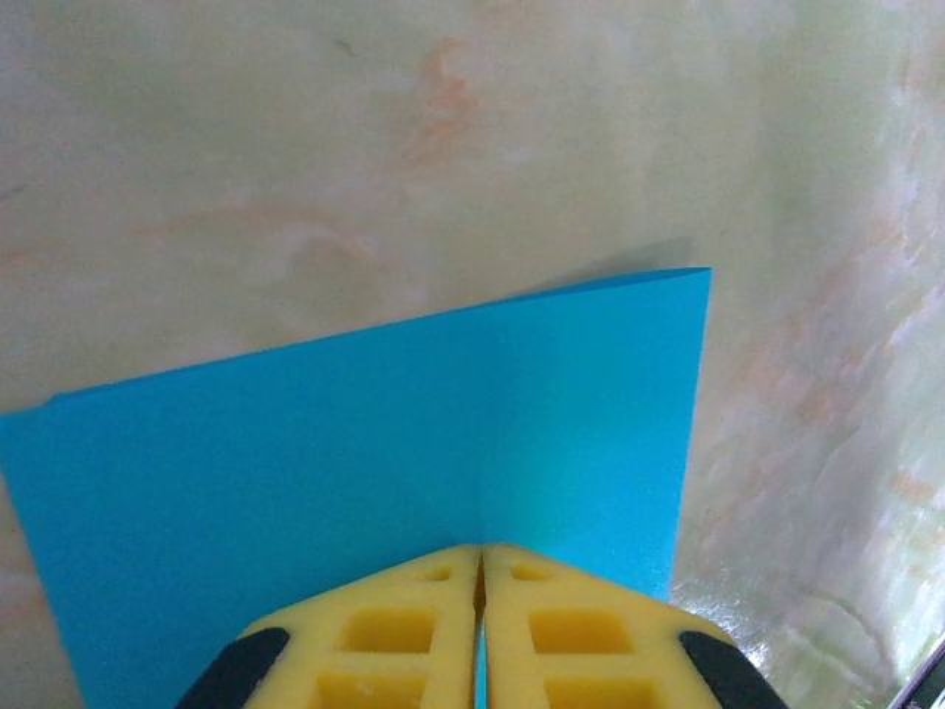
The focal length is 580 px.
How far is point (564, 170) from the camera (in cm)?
8.4
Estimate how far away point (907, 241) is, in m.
0.165
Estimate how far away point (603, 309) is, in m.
0.091
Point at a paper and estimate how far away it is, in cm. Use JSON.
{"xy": [192, 501], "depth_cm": 6.4}
